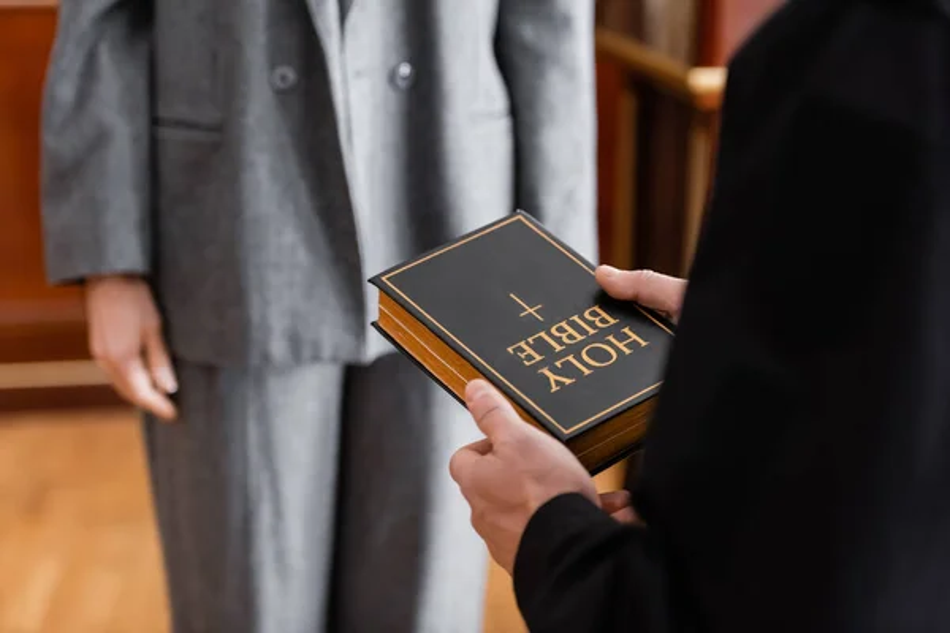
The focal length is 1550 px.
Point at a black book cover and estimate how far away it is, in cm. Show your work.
Pixel: (535, 323)
Edge pixels: (418, 257), (656, 393)
Apparent size = √((656 − 418)² + (393 − 257)²) = 274 px
Actual size ≈ 19.0 cm
Distance = focal length × actual size ÷ apparent size = 1550 × 19.0 ÷ 274 = 107.5 cm
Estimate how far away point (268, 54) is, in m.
1.307
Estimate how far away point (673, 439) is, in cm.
84.9
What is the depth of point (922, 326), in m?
0.789
